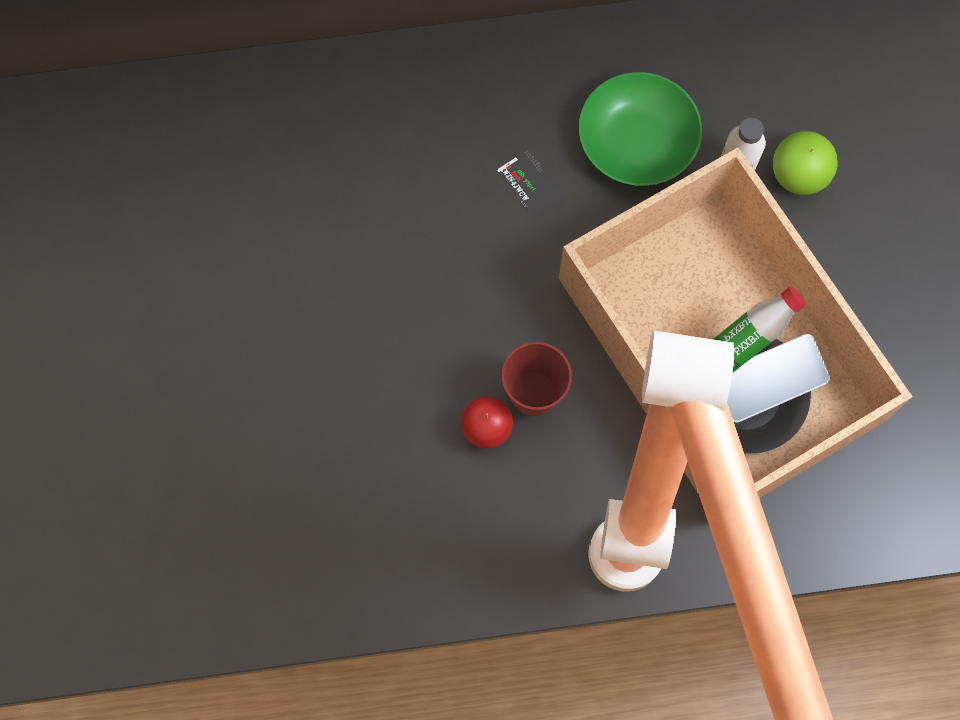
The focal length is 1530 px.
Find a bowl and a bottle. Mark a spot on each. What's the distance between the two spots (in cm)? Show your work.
Bowl: pixel (640, 128), depth ~ 206.7 cm
Bottle: pixel (761, 325), depth ~ 184.2 cm
Offset across the image ~ 29.8 cm
Depth offset = 206.7 - 184.2 = 22.5 cm
Straight-line distance = sqrt(offset across the image**2 + depth offset**2) = sqrt(29.8**2 + 22.5**2) = 37.3 cm
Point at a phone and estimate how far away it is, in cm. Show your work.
Location: (776, 377)
Opposite edges: (762, 353), (783, 402)
Apparent size = sqrt((783 - 762)**2 + (402 - 353)**2) = 53 px
Real size ~ 6.7 cm
Distance from the camera = focal length * real size / apparent size = 1530 * 6.7 / 53 = 193.4 cm
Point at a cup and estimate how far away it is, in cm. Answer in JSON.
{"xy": [536, 377], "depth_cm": 197.0}
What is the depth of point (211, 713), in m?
2.670
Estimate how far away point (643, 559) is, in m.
1.734
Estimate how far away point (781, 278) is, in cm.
200.8
